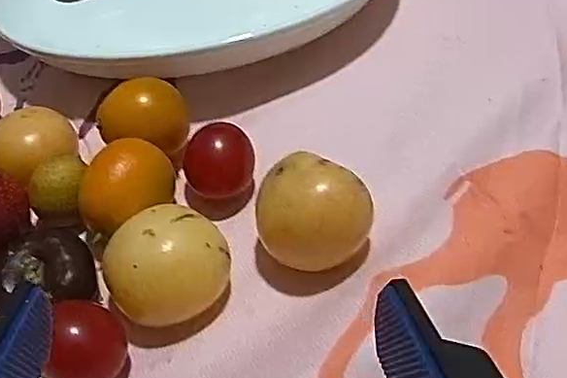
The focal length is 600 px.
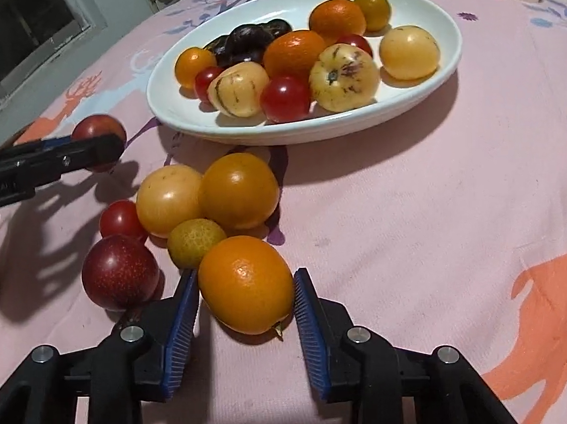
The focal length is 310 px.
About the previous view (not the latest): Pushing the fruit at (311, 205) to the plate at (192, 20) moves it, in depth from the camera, farther
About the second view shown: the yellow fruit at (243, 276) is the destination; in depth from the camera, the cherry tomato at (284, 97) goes closer
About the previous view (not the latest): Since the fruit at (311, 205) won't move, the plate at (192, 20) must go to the right in the image to meet it.
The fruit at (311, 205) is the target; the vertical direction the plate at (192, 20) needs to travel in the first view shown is down.
